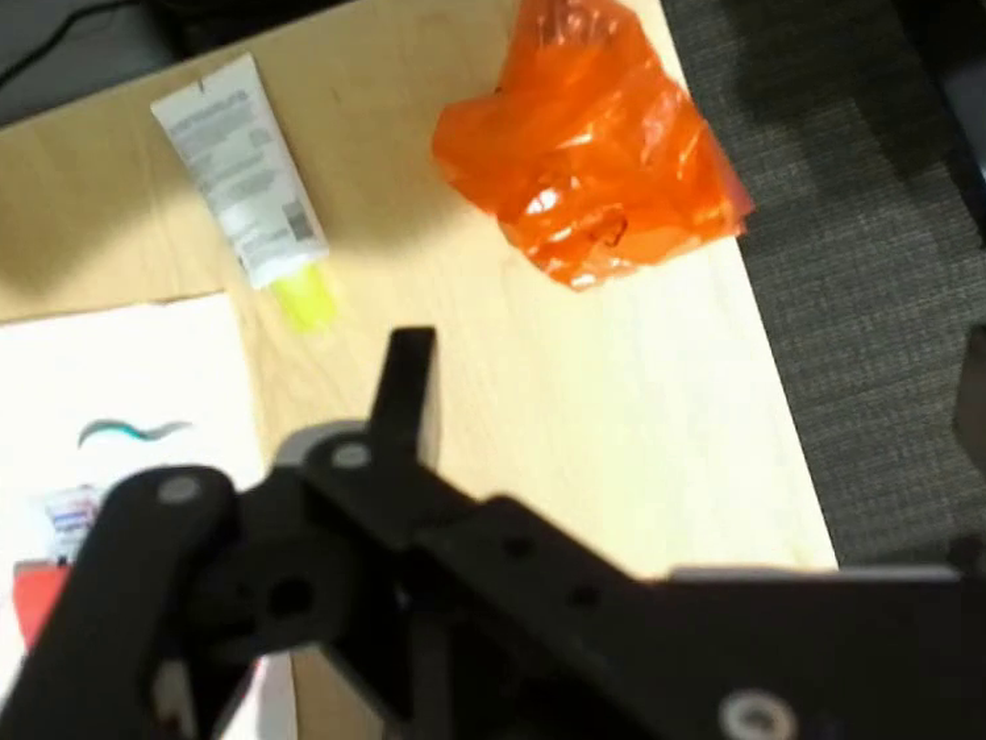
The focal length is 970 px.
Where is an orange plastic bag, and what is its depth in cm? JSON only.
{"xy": [590, 148], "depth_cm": 40.5}
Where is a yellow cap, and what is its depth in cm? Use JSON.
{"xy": [306, 300], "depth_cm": 43.5}
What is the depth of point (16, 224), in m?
0.46
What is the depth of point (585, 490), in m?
0.47
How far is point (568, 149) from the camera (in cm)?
40.5
